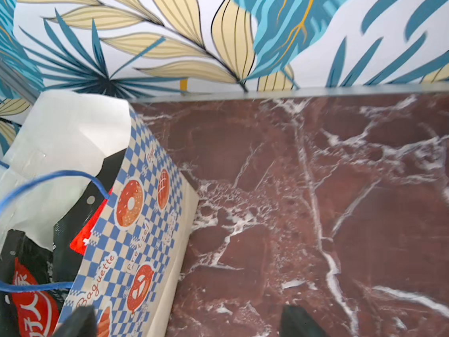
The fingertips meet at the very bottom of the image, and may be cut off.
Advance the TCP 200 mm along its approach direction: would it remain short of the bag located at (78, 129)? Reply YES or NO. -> YES.
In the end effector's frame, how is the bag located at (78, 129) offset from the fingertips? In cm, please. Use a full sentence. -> It's 15.7 cm to the left, 3.8 cm down and 29.9 cm forward.
